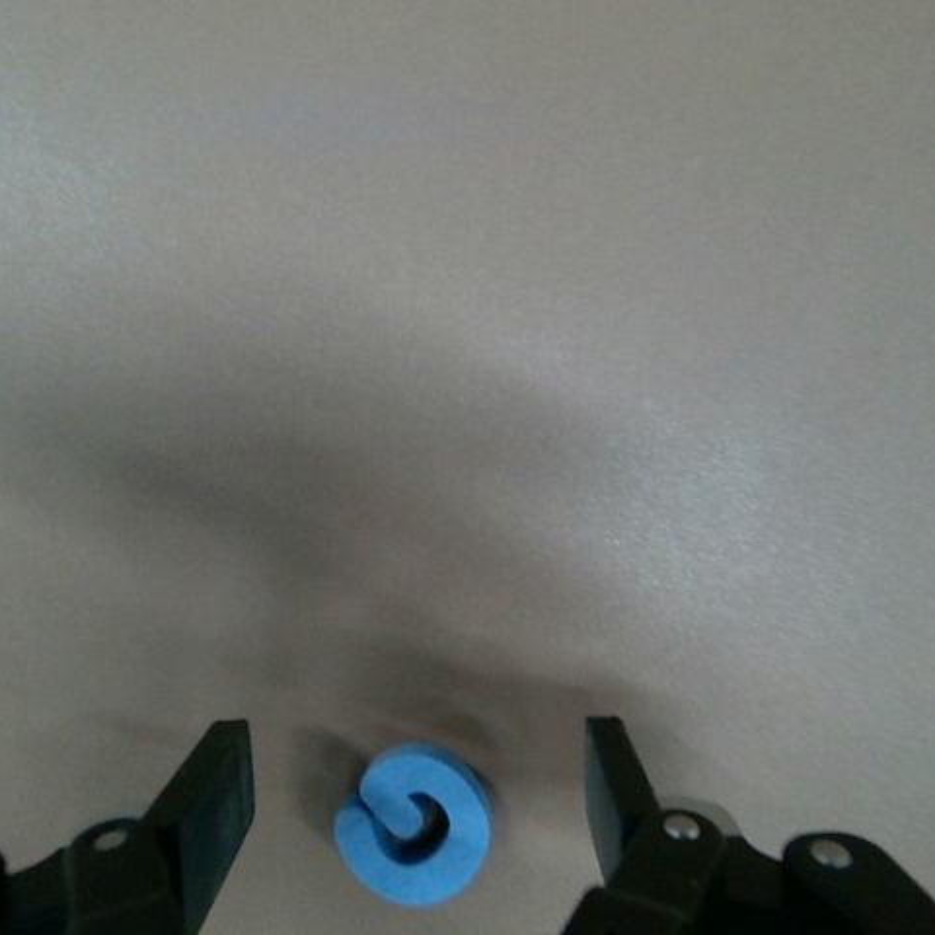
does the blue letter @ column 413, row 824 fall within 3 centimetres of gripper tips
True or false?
True

